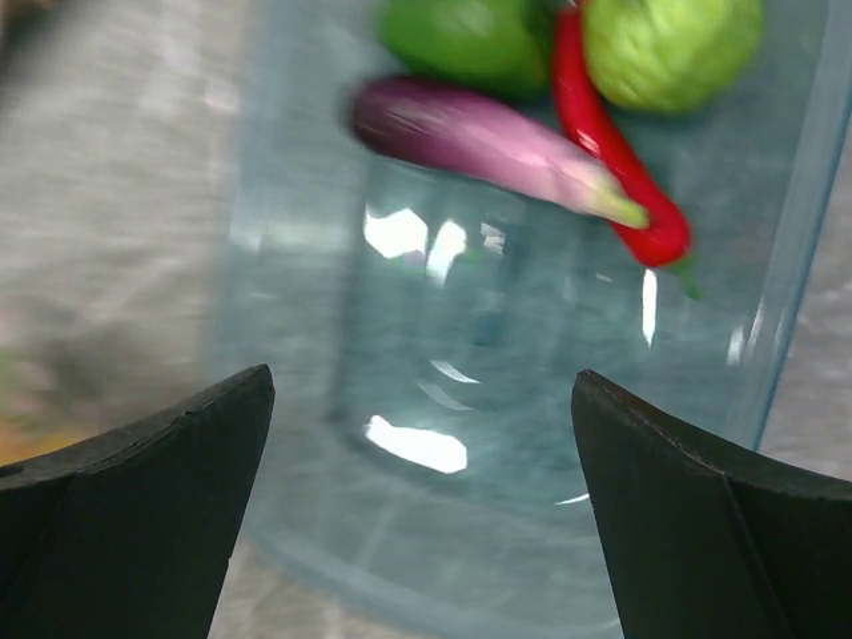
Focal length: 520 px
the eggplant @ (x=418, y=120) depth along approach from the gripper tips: 16cm
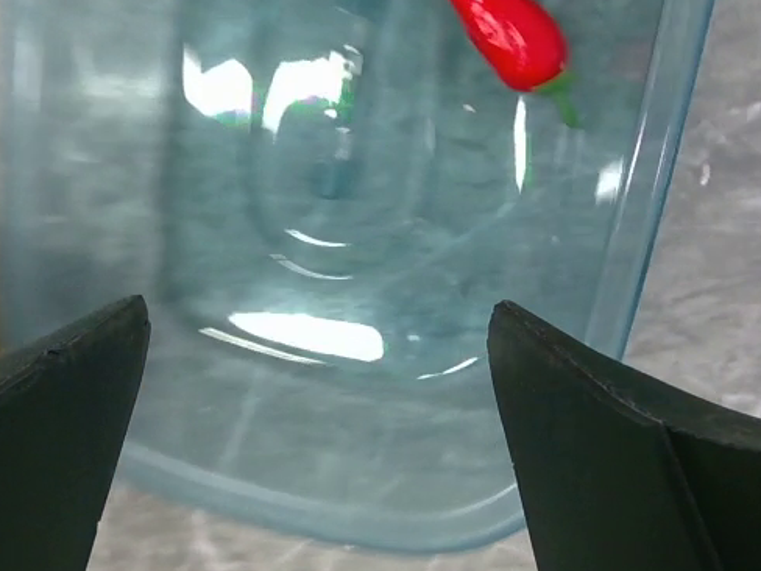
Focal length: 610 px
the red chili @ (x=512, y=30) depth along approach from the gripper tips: 14cm
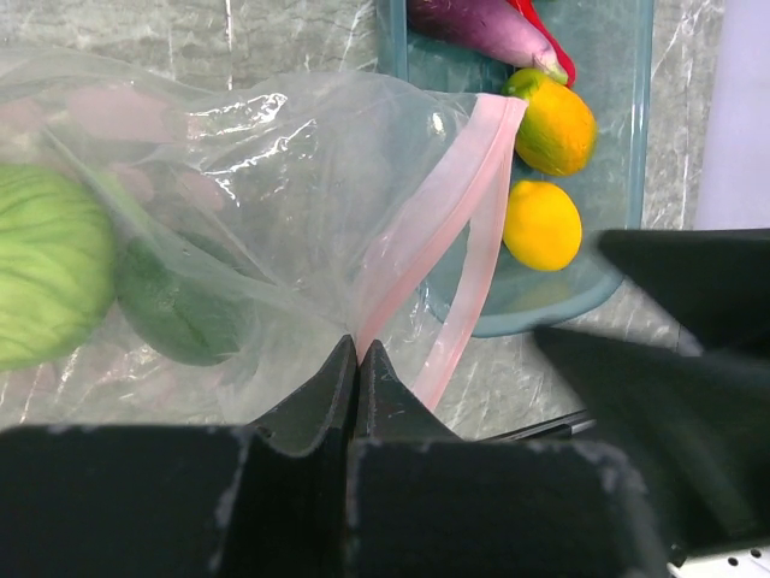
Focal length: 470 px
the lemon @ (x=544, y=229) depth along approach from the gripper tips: 22cm
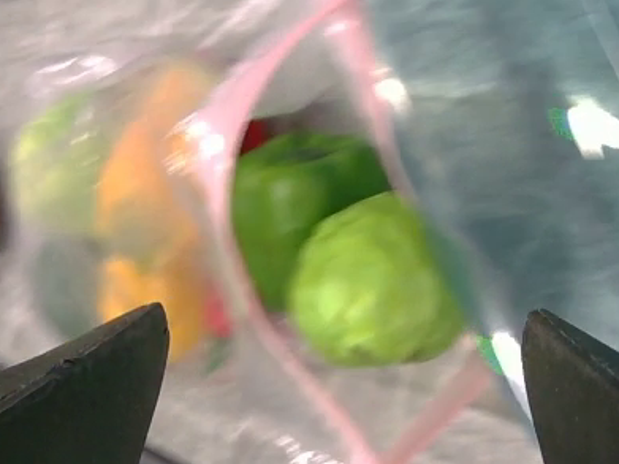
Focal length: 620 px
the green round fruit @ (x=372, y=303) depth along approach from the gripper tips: 5cm
